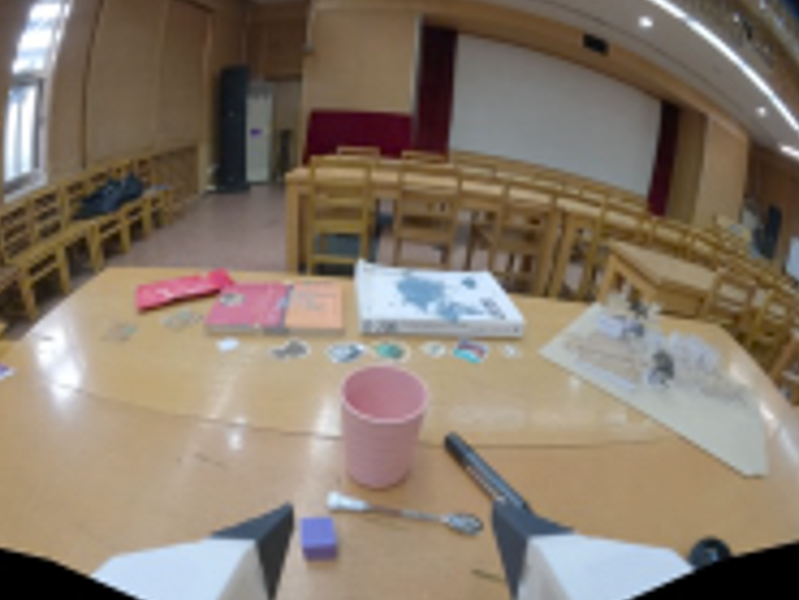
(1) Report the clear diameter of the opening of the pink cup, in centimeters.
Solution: 7.5
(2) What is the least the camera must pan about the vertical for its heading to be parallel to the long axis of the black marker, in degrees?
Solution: 40
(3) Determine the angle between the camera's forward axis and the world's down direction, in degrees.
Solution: 64
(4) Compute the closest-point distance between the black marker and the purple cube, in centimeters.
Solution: 15.5
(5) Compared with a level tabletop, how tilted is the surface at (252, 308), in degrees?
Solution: 1
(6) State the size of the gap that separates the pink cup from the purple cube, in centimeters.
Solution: 6.1
